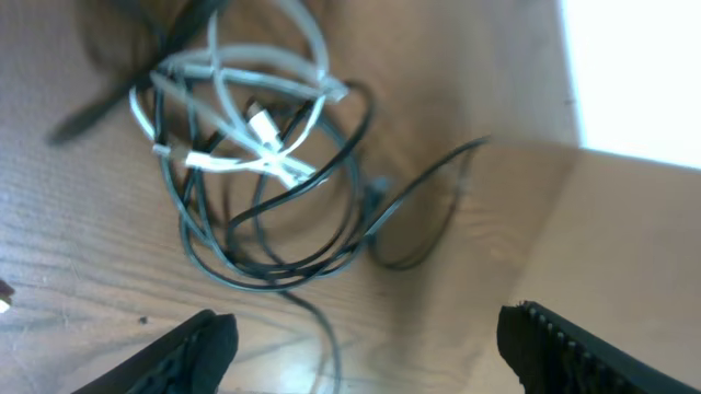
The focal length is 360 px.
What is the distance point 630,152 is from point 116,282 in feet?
2.913

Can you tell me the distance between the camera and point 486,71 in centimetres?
42.3

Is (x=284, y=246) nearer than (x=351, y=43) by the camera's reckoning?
No

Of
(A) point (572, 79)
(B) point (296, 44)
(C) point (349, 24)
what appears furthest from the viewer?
(A) point (572, 79)

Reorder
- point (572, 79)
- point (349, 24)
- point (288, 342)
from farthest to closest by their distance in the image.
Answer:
point (572, 79) → point (288, 342) → point (349, 24)

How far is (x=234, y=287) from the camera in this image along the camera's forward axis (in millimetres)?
261

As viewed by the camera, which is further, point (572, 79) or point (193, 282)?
point (572, 79)

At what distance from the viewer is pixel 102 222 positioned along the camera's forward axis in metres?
0.188

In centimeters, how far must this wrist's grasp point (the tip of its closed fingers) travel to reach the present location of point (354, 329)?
33.0

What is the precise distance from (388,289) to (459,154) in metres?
0.188

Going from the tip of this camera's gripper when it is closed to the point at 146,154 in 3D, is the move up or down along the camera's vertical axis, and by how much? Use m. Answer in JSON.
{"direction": "up", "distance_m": 0.058}

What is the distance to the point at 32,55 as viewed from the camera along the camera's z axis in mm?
148

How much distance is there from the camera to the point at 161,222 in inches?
8.26

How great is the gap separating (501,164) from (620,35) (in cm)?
23.4

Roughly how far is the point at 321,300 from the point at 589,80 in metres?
0.582

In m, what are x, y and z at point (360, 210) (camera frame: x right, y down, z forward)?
(0.007, 0.011, 0.341)

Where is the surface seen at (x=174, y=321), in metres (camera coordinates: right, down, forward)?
(-0.120, 0.082, 0.238)

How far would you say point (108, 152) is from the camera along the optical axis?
0.179m

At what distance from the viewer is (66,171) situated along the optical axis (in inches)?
6.65

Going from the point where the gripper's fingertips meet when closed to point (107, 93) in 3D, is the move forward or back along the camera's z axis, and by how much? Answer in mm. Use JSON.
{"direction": "forward", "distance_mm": 75}

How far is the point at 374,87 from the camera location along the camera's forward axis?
29.8 centimetres

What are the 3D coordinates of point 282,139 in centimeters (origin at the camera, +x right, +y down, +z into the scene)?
(-5.0, -4.2, 24.9)

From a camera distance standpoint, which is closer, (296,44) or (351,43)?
(296,44)

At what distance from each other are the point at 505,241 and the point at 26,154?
698 millimetres

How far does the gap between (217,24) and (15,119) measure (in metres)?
0.103

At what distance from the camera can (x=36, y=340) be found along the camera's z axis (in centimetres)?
18.4

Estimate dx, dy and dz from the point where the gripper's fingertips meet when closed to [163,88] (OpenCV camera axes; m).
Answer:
(-0.100, -0.093, 0.092)
